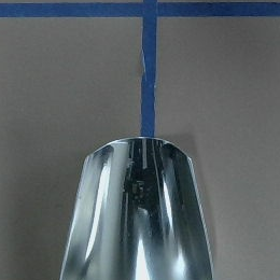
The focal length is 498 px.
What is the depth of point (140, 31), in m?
0.349
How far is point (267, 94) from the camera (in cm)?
34.4
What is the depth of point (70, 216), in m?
0.351
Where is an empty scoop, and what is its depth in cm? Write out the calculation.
Position in the image: (136, 264)
Opposite edges: (64, 259), (210, 259)
Apparent size = 210 − 64 = 146 px
Actual size ≈ 9.5 cm
Distance = focal length × actual size / apparent size = 498 × 9.5 / 146 = 32.4 cm
